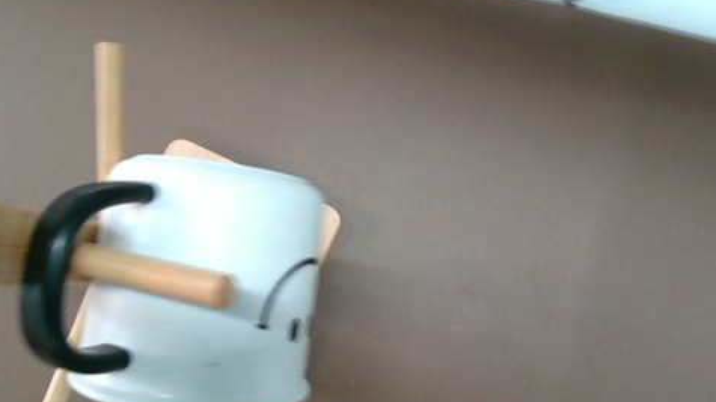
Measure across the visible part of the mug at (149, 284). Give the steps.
Actual size ~ 10.6 cm
Edge pixels: (24, 275), (316, 296)
Size in pixels = sqrt((316 - 24)**2 + (296 - 275)**2) = 293 px
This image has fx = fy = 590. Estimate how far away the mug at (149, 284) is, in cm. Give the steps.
Depth = focal length * actual size / size in pixels = 590 * 10.6 / 293 = 21.3 cm
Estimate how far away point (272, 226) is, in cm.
21.5
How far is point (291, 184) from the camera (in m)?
0.223
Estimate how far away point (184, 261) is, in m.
0.201
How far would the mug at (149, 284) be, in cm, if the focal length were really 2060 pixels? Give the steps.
Depth = focal length * actual size / size in pixels = 2060 * 10.6 / 293 = 74.5 cm
